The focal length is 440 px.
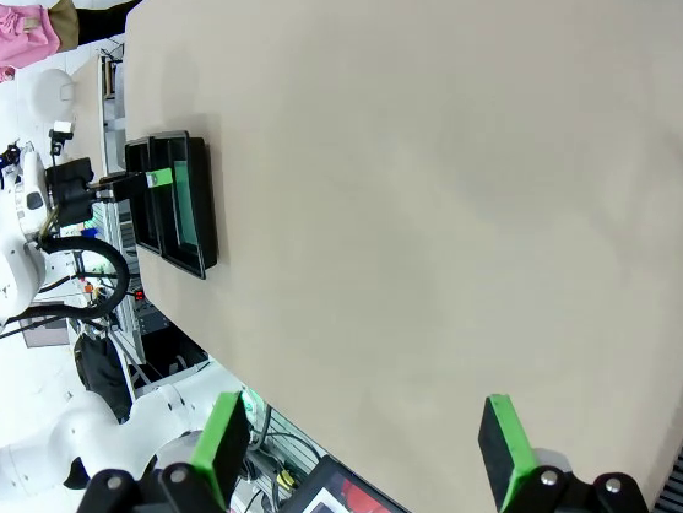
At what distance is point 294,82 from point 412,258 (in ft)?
0.644

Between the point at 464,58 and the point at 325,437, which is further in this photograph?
the point at 325,437

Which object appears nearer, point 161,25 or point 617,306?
point 617,306

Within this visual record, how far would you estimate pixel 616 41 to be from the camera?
0.605ft

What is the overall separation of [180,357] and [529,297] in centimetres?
274.8

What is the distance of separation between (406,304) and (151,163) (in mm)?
481

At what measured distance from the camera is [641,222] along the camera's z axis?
0.651 feet

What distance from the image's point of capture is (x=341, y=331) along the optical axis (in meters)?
0.409

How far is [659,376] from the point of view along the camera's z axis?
0.202 metres

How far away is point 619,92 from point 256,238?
389 millimetres

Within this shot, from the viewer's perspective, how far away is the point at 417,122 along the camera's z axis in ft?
0.973

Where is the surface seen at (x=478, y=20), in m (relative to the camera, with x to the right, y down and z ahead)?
(0.085, -0.151, 0.241)

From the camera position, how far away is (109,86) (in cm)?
176.2

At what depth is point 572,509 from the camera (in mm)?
79

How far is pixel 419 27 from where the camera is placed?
0.275 metres

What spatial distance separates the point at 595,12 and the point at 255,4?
0.338 m

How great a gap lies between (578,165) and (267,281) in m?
0.355

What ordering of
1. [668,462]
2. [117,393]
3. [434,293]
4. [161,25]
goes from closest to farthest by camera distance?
[668,462]
[434,293]
[161,25]
[117,393]

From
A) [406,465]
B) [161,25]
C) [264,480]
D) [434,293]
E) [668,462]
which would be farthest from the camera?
[264,480]

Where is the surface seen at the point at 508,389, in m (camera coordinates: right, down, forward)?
(0.118, 0.094, 0.285)

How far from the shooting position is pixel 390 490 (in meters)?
0.410

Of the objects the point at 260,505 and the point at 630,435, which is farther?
the point at 260,505

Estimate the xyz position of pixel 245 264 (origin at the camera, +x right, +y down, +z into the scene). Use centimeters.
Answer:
(-11.5, 0.9, 51.8)
